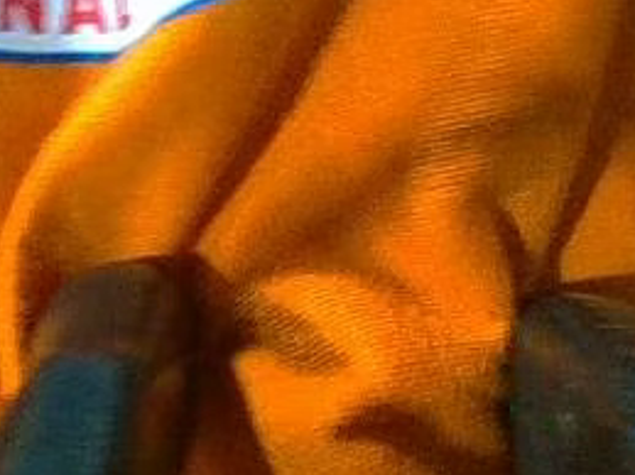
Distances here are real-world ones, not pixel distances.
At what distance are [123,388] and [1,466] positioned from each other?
0.037 ft

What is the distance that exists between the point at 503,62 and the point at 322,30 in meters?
0.016

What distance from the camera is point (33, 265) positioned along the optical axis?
93mm

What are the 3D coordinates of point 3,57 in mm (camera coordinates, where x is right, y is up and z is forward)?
(-28, 16, 90)

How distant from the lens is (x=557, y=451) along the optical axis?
82mm

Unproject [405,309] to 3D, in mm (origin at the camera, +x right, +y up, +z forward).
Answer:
(8, -7, 94)

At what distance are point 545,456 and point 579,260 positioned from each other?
2.3cm

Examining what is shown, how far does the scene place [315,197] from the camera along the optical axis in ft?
0.304

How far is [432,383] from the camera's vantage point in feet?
0.305

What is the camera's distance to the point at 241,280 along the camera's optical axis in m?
0.096

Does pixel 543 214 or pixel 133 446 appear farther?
pixel 543 214

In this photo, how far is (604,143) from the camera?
0.096 m

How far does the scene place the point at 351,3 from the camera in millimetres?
87

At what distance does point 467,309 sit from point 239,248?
0.022 m

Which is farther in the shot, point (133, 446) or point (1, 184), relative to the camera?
point (1, 184)

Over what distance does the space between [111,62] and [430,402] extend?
0.141ft

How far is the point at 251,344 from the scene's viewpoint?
0.317 ft

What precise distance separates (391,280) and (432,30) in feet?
0.076

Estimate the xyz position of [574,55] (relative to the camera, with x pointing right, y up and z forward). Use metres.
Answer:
(0.022, 0.016, 0.087)

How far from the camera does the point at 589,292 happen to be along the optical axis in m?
0.100
